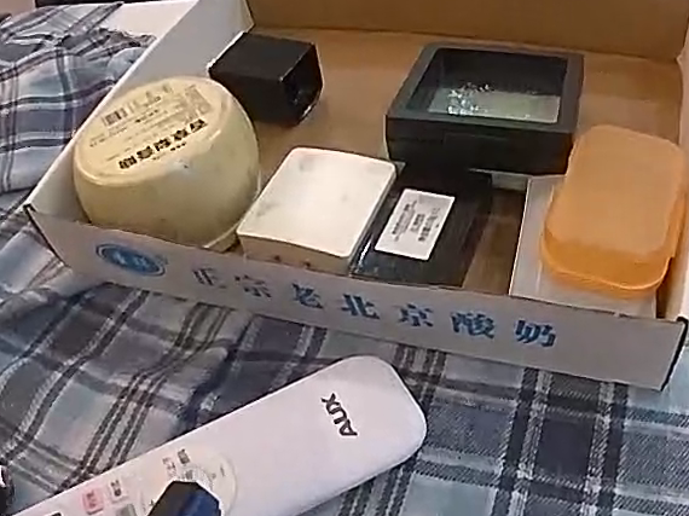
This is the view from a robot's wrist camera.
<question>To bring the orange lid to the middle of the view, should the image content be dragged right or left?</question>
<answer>left</answer>
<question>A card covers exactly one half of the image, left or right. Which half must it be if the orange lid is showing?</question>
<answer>left</answer>
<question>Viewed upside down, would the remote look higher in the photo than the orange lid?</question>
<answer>yes</answer>
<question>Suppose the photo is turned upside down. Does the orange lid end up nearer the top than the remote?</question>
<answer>no</answer>
